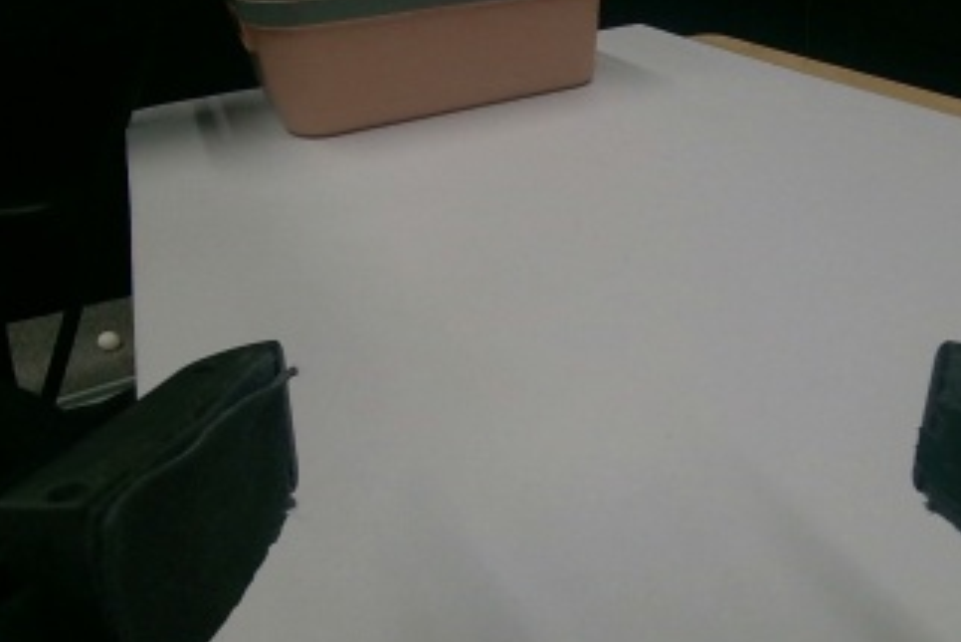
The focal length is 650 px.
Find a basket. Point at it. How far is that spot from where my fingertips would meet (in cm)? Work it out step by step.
Where the fingertips would meet: at (599, 356), depth ≈ 11.2 cm
Basket: at (428, 34), depth ≈ 43.2 cm
Forward = object depth - fingertip depth = 43.2 - 11.2 = 32.0 cm
Right of the fingertips ≈ -8.9 cm
Down from the fingertips ≈ -19.7 cm
Straight-line distance = sqrt(forward^2 + right^2 + down^2) = sqrt(32.0^2 + (-8.9)^2 + (-19.7)^2) = 38.6 cm
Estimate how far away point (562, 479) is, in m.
0.200
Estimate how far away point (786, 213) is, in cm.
34.0
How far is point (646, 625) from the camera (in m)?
0.160
